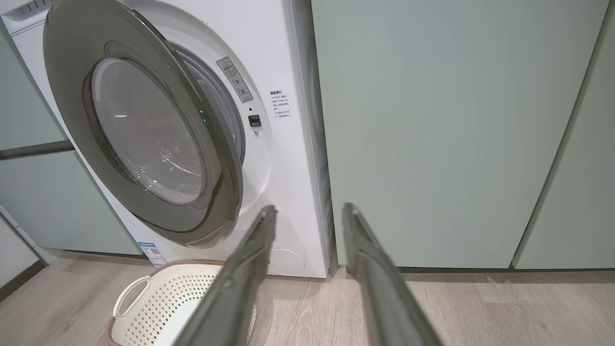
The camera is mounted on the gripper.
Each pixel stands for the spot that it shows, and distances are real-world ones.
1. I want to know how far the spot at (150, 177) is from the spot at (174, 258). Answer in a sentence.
Going straight from the spot at (150, 177) to the spot at (174, 258) covers 30.7 cm.
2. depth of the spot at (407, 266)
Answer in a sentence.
The depth of the spot at (407, 266) is 59.4 cm.
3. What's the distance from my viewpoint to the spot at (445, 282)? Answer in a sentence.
The z-distance from the camera to the spot at (445, 282) is 63.0 cm.
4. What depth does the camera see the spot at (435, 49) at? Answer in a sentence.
In this image, the depth of the spot at (435, 49) is roughly 35.3 cm.
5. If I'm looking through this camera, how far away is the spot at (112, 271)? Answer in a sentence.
Measured from the camera, the spot at (112, 271) is 86.3 cm away.
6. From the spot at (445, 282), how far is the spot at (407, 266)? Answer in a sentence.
Going straight from the spot at (445, 282) to the spot at (407, 266) covers 14.0 cm.
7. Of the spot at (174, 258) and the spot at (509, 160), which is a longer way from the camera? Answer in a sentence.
As for the spot at (174, 258) and the spot at (509, 160), the farther away is the spot at (174, 258).
